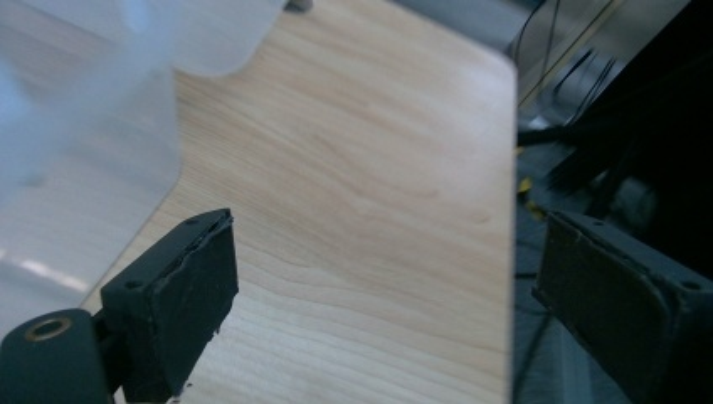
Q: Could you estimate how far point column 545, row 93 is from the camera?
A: It's about 1.503 meters away.
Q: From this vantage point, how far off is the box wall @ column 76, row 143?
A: Somewhere near 0.202 meters.
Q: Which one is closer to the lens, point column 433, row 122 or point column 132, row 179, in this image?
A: Point column 132, row 179 is the nearer one.
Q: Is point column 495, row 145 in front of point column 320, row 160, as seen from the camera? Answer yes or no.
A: no
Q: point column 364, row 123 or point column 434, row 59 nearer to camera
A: Pretty sure it's point column 364, row 123.
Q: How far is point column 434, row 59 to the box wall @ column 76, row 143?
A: Approximately 0.282 meters.
